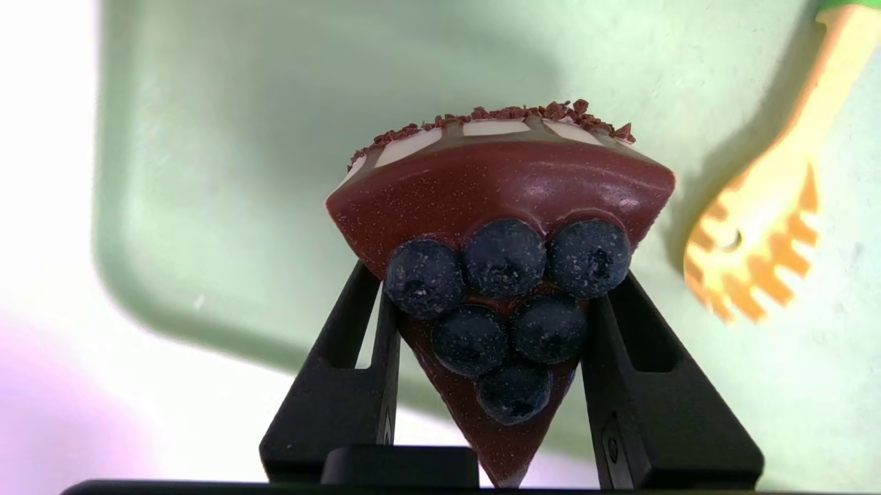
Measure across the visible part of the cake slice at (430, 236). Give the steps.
Physical size ≈ 6.2 cm
Edge pixels: (337, 187), (586, 317)
Size in pixels = √((586 - 337)² + (317 - 187)²) = 281 px
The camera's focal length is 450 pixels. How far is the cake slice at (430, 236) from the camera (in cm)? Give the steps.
Depth = focal length × physical size / size in pixels = 450 × 6.2 / 281 = 9.9 cm
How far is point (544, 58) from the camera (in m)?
0.147
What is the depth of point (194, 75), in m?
0.153
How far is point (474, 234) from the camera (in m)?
0.093
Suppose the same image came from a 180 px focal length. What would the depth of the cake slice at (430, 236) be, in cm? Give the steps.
Depth = focal length × physical size / size in pixels = 180 × 6.2 / 281 = 4.0 cm
